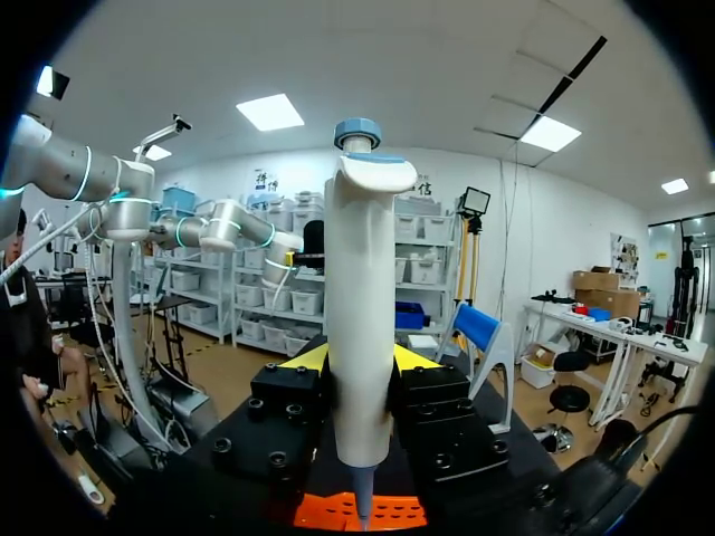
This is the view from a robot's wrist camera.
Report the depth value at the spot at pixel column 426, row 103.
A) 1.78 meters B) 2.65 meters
A) 1.78 meters
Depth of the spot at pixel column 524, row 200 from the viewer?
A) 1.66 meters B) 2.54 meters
B) 2.54 meters
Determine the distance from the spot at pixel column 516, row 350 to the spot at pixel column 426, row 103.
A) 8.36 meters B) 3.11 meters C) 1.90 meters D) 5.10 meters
B) 3.11 meters
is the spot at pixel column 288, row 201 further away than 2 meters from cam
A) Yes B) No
A) Yes
